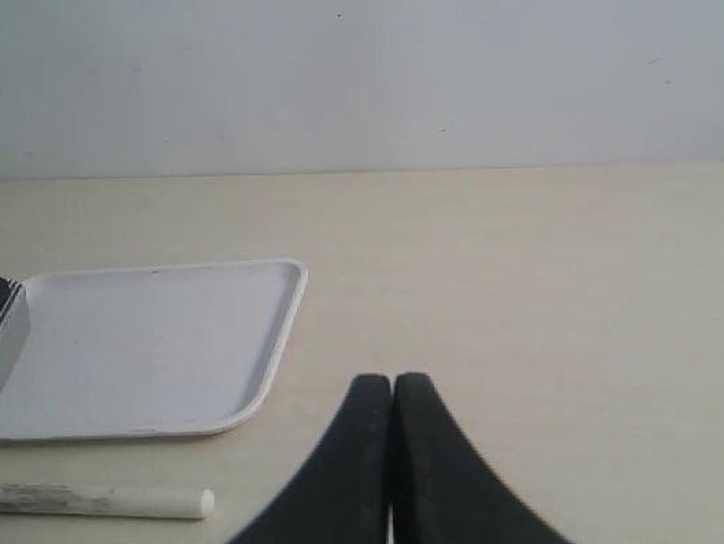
the white tray at <144, 344> z distance from camera:
0.495 metres.
deeper object, pixel <355, 229> vs pixel <71, 399>:
Pixel <355, 229>.
3D distance between pixel <706, 270> and the white tray at <144, 344>:
0.404 metres.
depth at pixel <229, 502>:
0.364 metres.
